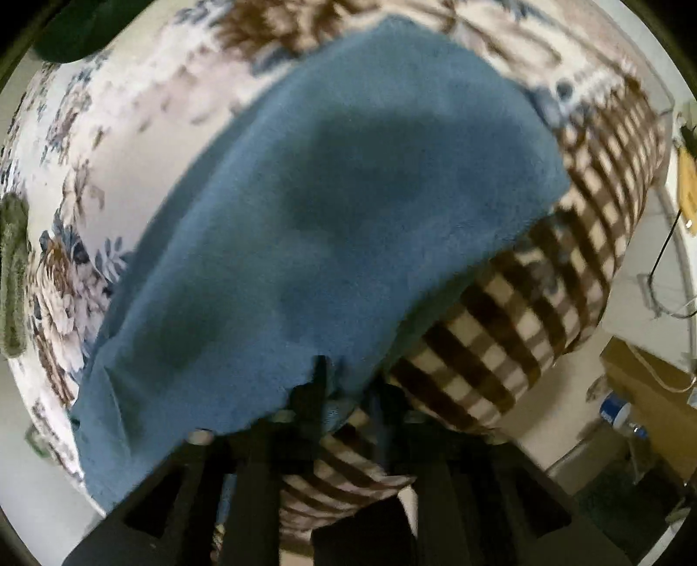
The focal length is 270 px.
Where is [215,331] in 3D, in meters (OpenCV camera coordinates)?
(-0.053, 0.014, 0.100)

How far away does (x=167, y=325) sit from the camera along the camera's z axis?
0.323 feet

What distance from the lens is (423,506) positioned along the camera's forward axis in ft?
0.132

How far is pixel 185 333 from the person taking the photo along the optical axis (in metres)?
0.099

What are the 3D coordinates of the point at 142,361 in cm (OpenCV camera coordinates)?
(-10.1, 3.2, 10.2)

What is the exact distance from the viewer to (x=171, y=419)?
10.5 centimetres

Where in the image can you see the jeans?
(331,209)

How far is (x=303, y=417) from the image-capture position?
71 mm

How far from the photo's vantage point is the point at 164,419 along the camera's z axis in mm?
105

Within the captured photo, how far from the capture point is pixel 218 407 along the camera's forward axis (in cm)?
10.2

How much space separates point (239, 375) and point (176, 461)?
0.181ft

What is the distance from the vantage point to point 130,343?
10.0 centimetres

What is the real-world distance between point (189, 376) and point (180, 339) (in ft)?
0.059

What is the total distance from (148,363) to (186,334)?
0.033 m

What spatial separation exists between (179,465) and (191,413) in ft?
0.222
